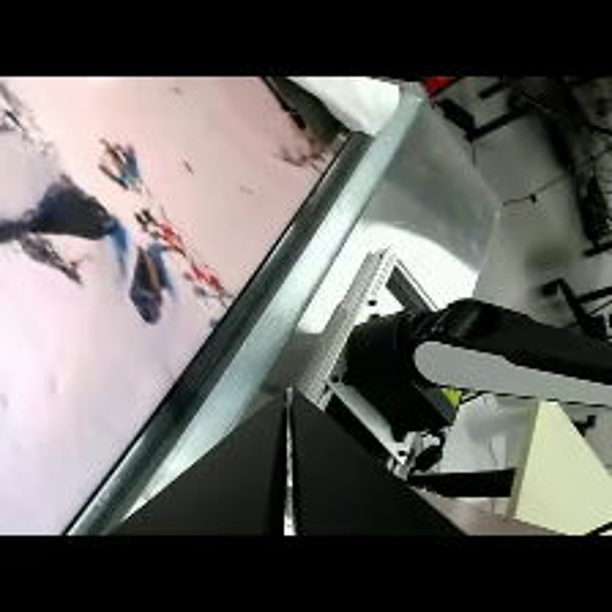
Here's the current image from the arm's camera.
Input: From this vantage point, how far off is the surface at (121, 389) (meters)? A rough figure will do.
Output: 0.58 m.
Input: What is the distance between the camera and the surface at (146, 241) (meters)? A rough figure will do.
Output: 0.64 m.
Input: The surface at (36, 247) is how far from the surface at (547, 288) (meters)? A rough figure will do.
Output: 2.87 m.
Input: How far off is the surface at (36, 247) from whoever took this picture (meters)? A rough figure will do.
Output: 0.55 m.
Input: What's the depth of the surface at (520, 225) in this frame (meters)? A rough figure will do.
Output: 3.04 m.
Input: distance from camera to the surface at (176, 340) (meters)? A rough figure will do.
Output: 0.63 m.
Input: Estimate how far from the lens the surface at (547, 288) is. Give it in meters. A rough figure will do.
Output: 3.04 m.
